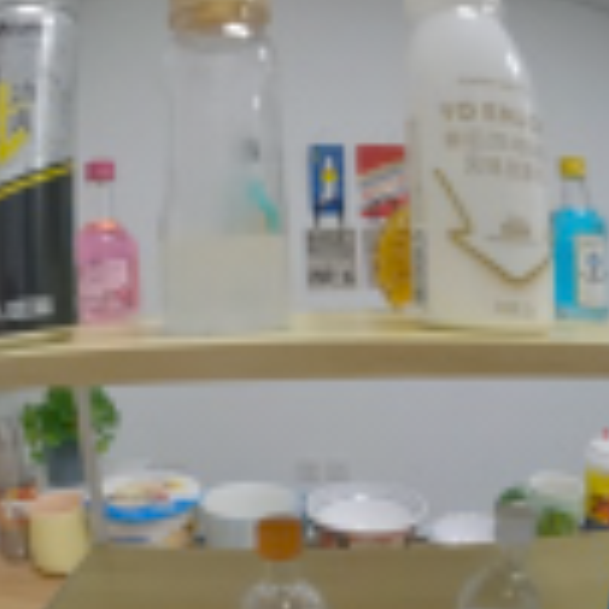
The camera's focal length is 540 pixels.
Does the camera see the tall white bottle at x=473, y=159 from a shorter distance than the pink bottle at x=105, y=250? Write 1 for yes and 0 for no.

1

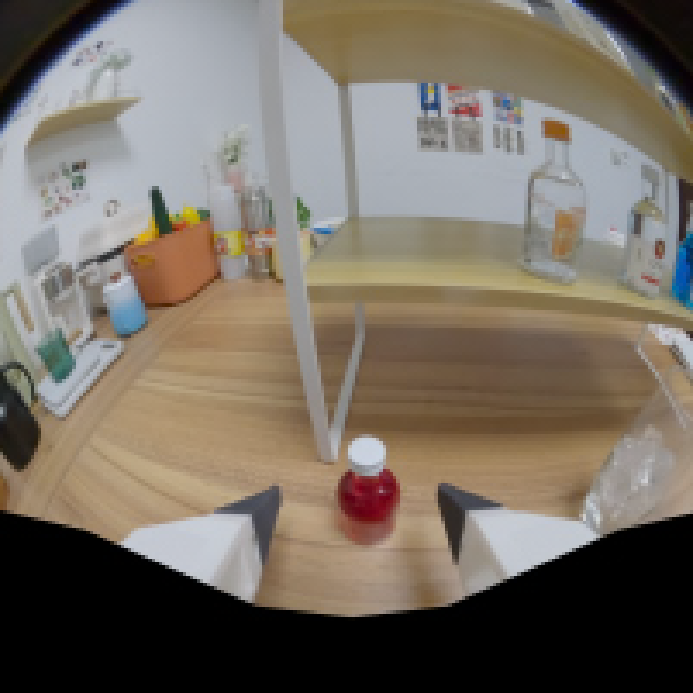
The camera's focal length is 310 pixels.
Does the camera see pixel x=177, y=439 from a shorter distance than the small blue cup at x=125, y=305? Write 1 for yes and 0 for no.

1

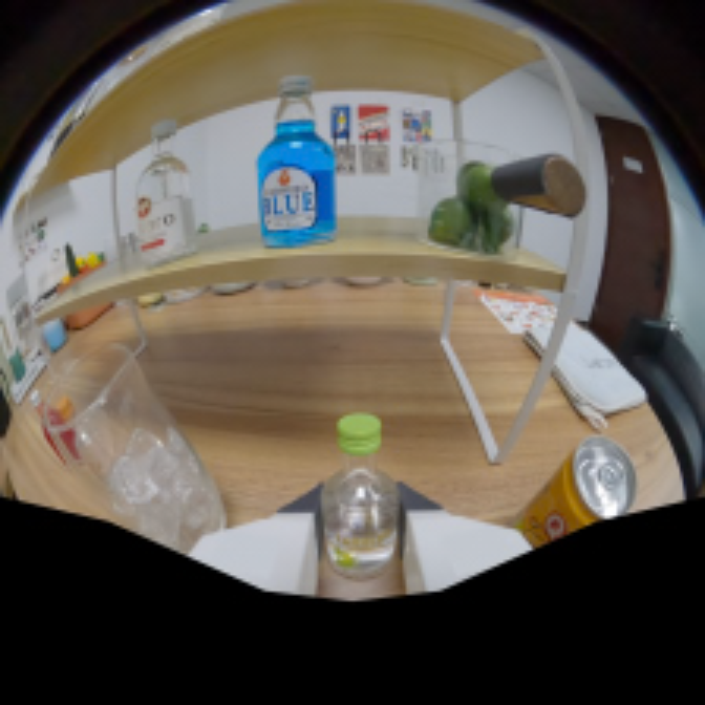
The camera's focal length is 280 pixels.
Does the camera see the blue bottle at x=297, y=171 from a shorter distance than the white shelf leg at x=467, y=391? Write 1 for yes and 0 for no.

1

